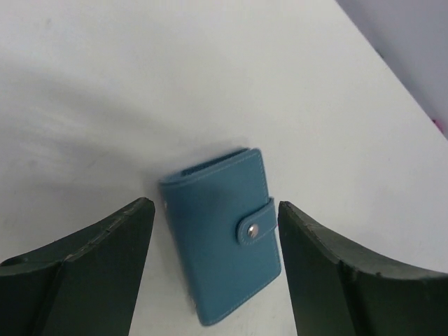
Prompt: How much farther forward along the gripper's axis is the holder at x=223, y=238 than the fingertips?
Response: 0.9cm in the pointing direction.

